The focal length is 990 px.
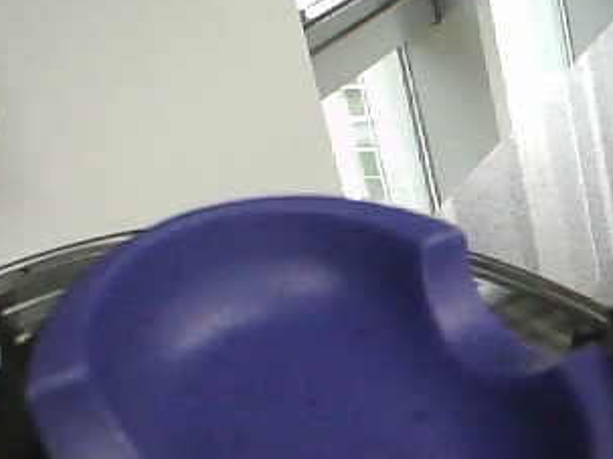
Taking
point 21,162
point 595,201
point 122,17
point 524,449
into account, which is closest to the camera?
point 524,449

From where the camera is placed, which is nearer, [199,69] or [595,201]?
[199,69]

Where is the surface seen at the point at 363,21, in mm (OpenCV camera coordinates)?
(90, -332, 1557)

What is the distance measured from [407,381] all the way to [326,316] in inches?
0.45

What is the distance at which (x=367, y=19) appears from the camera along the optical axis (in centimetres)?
156.9

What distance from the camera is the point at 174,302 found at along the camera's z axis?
10.6 centimetres

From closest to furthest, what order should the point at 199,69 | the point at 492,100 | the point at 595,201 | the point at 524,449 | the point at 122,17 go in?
1. the point at 524,449
2. the point at 122,17
3. the point at 199,69
4. the point at 595,201
5. the point at 492,100

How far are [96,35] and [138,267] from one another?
549mm

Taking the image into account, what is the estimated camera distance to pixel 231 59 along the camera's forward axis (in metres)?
0.745

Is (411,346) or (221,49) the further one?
(221,49)

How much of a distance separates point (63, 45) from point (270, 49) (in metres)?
0.218

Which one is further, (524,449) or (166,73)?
(166,73)

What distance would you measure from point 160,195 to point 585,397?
24.08 inches

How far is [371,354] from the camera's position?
103 millimetres

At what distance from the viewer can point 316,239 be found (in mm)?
111

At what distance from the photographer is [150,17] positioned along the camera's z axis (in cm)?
66.8

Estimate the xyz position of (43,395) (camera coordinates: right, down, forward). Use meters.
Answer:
(-0.023, 0.014, 0.090)

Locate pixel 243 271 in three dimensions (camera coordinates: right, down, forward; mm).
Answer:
(-7, 5, 109)

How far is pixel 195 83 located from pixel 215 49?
0.035m

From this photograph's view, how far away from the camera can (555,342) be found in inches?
7.38

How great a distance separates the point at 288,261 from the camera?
0.110 m

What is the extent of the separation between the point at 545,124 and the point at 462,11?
544 millimetres

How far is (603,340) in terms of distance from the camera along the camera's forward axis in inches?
4.04
